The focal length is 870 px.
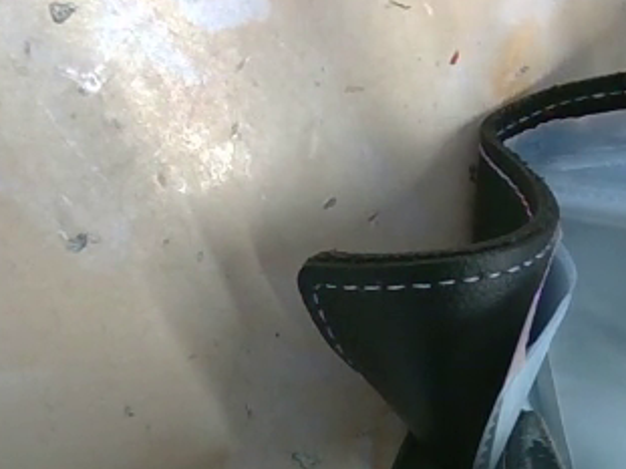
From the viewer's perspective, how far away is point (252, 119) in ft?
0.40

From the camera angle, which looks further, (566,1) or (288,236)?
(566,1)

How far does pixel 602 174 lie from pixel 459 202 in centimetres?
2.4

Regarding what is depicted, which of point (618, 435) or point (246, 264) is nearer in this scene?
point (246, 264)

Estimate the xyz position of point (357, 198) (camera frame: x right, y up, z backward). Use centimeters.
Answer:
(0.7, 0.5, -13.3)

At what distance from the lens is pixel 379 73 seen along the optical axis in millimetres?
131

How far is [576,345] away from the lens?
0.15m

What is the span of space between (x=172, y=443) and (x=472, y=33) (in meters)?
0.08

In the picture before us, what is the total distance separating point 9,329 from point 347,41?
5.8cm

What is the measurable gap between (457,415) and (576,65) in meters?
0.07

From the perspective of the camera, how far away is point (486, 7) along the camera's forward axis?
140 mm

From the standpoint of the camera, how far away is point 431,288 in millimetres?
110

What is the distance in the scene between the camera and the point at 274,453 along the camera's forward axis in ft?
0.44

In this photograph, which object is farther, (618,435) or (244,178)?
(618,435)

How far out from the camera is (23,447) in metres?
0.11

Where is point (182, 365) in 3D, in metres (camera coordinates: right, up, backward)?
(-0.017, -0.018, -0.122)

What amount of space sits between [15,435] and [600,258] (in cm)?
9.1

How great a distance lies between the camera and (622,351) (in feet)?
0.47

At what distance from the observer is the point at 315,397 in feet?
0.45

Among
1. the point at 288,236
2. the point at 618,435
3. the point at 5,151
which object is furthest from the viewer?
the point at 618,435

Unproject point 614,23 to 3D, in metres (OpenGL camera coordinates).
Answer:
(0.056, 0.039, -0.158)

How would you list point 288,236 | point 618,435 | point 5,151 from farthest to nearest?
point 618,435 > point 288,236 > point 5,151

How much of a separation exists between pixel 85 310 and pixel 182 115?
1.07 inches
